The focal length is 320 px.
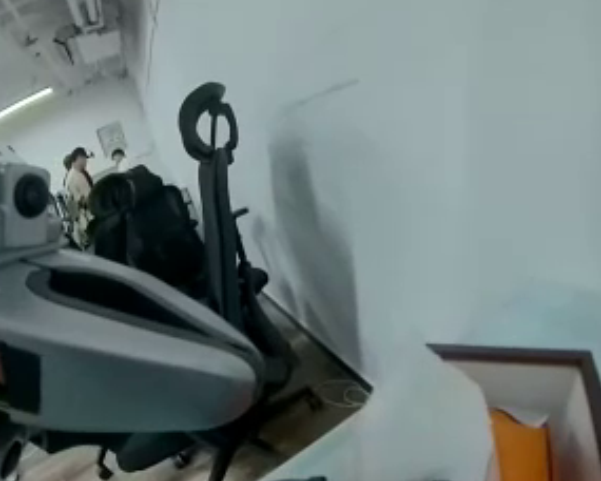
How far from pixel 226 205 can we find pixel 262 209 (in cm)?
81.7

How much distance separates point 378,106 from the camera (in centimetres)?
58.5

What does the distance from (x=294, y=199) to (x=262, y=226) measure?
1.726ft

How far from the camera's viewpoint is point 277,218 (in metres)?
1.344

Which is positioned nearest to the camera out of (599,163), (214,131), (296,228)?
(599,163)

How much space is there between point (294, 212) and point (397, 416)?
1079 mm

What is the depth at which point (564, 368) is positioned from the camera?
0.134 meters

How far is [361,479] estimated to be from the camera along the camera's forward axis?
8.4 centimetres

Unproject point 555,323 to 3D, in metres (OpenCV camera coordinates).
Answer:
(0.285, 0.082, 0.277)

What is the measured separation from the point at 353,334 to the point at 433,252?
24.85 inches

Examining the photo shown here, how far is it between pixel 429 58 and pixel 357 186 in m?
0.339

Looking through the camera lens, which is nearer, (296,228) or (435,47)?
(435,47)

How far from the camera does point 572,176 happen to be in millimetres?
304

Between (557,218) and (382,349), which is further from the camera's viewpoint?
(382,349)

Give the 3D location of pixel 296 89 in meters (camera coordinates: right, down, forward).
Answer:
(-0.021, -0.388, 0.834)

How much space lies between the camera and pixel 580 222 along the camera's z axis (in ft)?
0.996

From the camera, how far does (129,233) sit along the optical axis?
1.424m

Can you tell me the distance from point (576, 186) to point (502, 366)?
29.4 cm

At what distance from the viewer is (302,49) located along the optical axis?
74.0 cm

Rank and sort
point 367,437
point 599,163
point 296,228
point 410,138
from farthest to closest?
point 296,228 > point 410,138 > point 599,163 > point 367,437

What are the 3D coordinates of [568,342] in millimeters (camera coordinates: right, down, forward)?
(276, 95, 244)

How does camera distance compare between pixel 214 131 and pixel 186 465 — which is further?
pixel 186 465

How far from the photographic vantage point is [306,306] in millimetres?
1493
